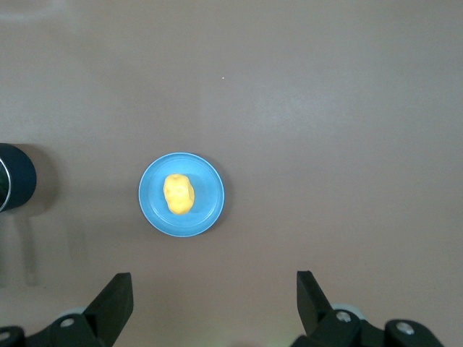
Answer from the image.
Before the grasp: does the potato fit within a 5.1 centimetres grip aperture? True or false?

False.

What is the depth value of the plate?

Around 65.2 centimetres.

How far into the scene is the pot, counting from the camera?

It's about 59.7 centimetres away.

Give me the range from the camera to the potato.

I'd say 60.5 centimetres.

